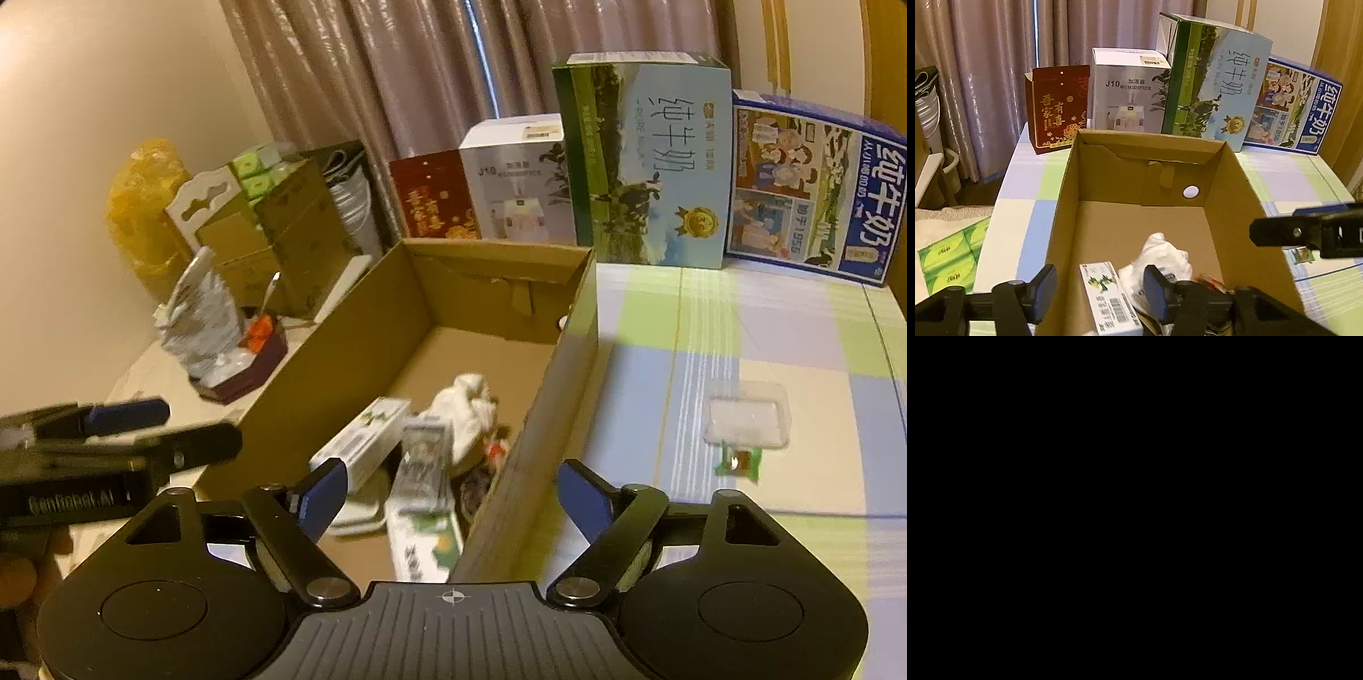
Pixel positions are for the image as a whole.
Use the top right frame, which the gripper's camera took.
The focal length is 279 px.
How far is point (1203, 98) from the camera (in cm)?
48.5
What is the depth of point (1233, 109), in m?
0.51
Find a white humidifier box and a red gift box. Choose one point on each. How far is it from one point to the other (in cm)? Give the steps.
White humidifier box: at (1129, 93), depth ≈ 47.2 cm
Red gift box: at (1060, 109), depth ≈ 49.0 cm
Offset across the image ≈ 12.8 cm
Depth offset = 49.0 - 47.2 = 1.8 cm
Total distance = sqrt(offset across the image^2 + depth offset^2) = sqrt(12.8^2 + 1.8^2) = 12.9 cm
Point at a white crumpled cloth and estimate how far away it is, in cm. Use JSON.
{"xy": [1161, 253], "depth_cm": 30.6}
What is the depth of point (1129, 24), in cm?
114.4
